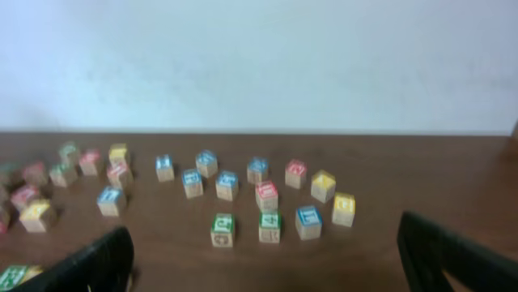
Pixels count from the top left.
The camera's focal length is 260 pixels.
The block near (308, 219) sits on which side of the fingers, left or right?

right

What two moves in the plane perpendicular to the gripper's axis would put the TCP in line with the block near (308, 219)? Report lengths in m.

0.074 m right, then 0.185 m down

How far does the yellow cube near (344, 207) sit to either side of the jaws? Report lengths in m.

0.133 m right

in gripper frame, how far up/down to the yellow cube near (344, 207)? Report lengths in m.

0.182 m down

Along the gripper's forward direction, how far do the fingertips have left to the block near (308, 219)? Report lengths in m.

approx. 0.231 m

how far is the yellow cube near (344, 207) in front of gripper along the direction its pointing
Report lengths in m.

approx. 0.254 m

